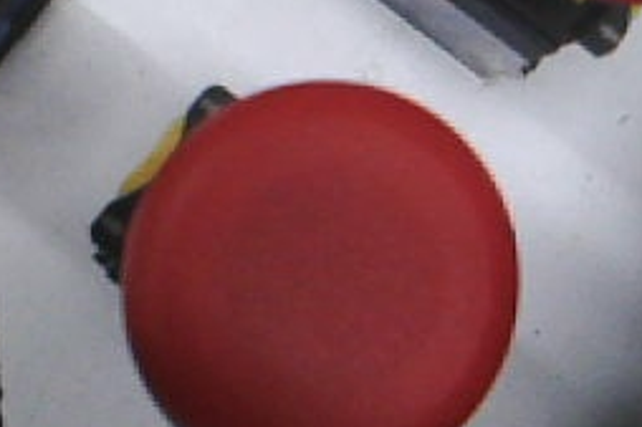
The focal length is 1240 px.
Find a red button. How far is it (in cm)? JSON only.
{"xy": [322, 241], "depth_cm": 11.7}
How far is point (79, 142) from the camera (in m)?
0.185
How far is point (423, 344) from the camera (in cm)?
11.8
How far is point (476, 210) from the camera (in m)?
0.121
